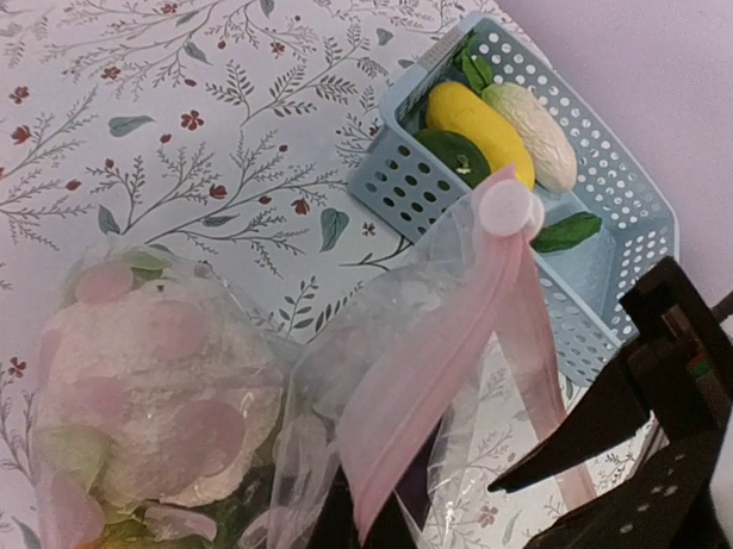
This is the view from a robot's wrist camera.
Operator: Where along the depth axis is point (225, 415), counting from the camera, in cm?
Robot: ~20.9 centimeters
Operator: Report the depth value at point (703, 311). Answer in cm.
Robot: ~8.1 centimeters
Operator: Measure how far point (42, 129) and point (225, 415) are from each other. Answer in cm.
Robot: ~22.7 centimeters
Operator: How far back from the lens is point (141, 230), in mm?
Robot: ~217 millimeters
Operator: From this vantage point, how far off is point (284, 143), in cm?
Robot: ~27.4 centimeters
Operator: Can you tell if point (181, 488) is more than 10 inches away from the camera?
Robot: no
